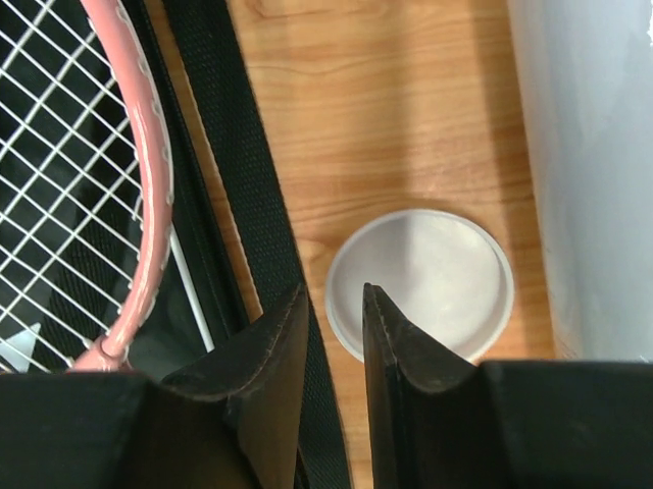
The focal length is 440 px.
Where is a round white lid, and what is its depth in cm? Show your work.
Position in the image: (421, 252)
Endpoints: (327, 284), (513, 285)
Size in pixels = sqrt((513 - 327)^2 + (285 - 284)^2) = 186 px
True size ≈ 6.7 cm
Distance = focal length * true size / size in pixels = 440 * 6.7 / 186 = 15.8 cm
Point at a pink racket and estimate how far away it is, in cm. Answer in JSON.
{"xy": [32, 180], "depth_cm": 14.6}
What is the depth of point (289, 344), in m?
0.097
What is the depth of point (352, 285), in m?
0.163
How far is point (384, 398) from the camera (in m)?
0.073
